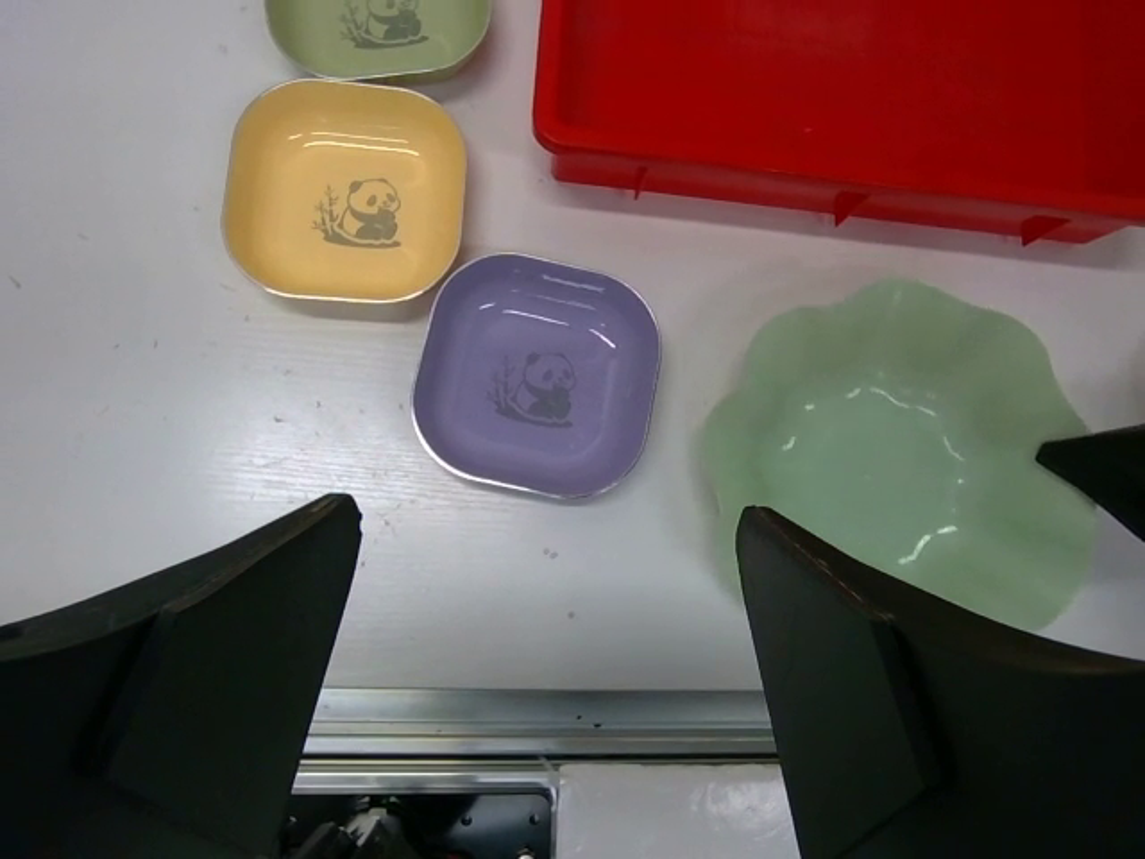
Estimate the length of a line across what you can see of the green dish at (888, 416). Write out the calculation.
Actual span ≈ 19.9 cm
Opposite edges: (725, 400), (1048, 473)
Apparent span = √((1048 - 725)² + (473 - 400)²) = 331 px
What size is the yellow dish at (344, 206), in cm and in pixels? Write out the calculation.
Actual span ≈ 14.3 cm
Opposite edges: (228, 182), (461, 202)
Apparent span = √((461 - 228)² + (202 - 182)²) = 234 px
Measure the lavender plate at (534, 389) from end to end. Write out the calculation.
Actual span ≈ 14.6 cm
Opposite edges: (425, 350), (651, 403)
Apparent span = √((651 - 425)² + (403 - 350)²) = 232 px
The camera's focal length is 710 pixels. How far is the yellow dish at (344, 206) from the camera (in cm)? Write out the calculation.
Distance from the camera = focal length · actual span / apparent span = 710 · 14.3 / 234 = 43.4 cm
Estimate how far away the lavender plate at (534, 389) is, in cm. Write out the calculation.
Distance from the camera = focal length · actual span / apparent span = 710 · 14.6 / 232 = 44.7 cm
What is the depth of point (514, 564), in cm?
44.6
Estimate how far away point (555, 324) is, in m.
0.467
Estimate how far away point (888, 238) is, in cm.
50.6
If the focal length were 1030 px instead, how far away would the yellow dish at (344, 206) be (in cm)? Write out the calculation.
Distance from the camera = focal length · actual span / apparent span = 1030 · 14.3 / 234 = 62.9 cm
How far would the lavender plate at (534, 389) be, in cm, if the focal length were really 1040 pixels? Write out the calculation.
Distance from the camera = focal length · actual span / apparent span = 1040 · 14.6 / 232 = 65.4 cm
